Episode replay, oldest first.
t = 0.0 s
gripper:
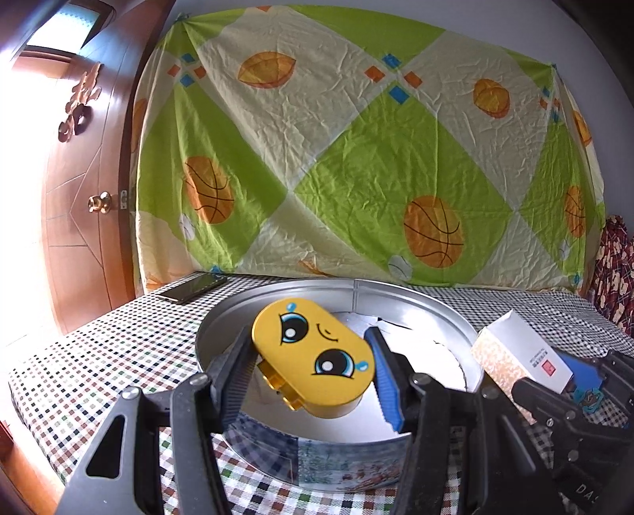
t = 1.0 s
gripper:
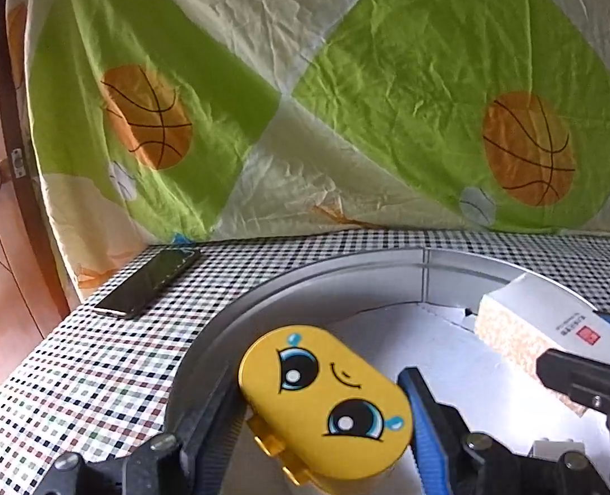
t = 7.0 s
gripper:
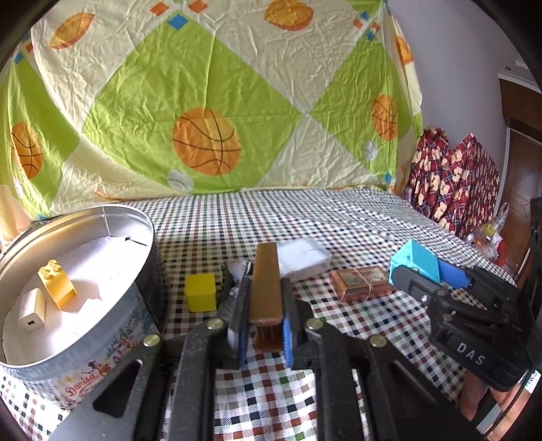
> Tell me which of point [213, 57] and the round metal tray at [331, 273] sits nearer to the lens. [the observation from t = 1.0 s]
round metal tray at [331, 273]
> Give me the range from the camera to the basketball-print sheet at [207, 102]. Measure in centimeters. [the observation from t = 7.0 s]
36.6
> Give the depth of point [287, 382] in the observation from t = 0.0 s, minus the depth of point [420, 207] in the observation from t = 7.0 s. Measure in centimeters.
-54.1
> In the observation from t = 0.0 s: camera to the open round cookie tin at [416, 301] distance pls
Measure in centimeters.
28.6
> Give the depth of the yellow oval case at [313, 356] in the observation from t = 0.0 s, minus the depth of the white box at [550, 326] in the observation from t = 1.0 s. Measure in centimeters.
-2.4
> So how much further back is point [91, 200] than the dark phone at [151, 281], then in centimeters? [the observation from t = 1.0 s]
8.8
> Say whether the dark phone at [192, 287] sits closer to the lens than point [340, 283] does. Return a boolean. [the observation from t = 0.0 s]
False
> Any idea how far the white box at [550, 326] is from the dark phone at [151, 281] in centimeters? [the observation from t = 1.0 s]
41.0
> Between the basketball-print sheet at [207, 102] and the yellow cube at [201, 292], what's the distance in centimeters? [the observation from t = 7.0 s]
38.6
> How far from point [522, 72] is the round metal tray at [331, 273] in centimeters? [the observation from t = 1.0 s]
35.6
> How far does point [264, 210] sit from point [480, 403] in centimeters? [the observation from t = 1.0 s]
36.1
